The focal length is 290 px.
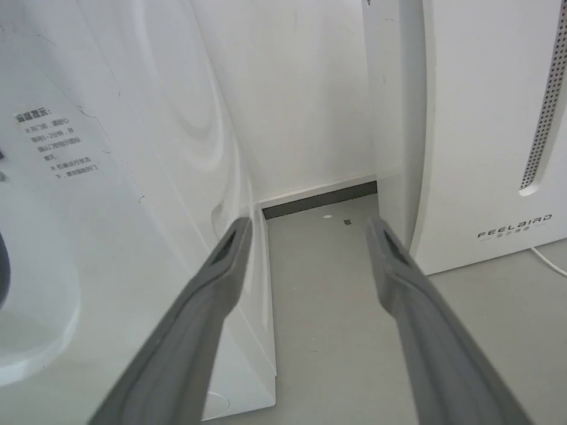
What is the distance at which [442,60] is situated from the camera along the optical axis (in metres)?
0.322

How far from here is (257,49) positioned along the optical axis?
2.043 ft

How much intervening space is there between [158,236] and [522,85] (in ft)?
1.487

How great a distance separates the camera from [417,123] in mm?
411

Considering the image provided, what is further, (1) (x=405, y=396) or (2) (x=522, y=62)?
(1) (x=405, y=396)

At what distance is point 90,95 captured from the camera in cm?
18.5

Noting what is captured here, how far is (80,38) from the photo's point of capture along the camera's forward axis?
0.183 m

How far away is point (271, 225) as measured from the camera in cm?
84.0

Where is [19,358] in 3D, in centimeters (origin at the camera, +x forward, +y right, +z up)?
(35.0, -31.2, -17.2)

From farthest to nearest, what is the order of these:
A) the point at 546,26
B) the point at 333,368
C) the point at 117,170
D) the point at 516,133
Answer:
the point at 333,368 → the point at 516,133 → the point at 546,26 → the point at 117,170

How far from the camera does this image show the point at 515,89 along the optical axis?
0.341 metres

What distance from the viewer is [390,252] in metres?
0.090

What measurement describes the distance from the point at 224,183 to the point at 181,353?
0.422 m

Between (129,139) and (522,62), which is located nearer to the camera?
(129,139)

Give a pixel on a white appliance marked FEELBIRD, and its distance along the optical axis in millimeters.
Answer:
[517,147], 391 millimeters

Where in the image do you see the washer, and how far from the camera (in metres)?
(105, 206), 0.221 metres

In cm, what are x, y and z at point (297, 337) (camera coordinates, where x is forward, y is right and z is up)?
(55.1, 2.8, -23.8)

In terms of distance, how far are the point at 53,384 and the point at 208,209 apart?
0.280 meters

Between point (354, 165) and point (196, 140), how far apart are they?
507mm
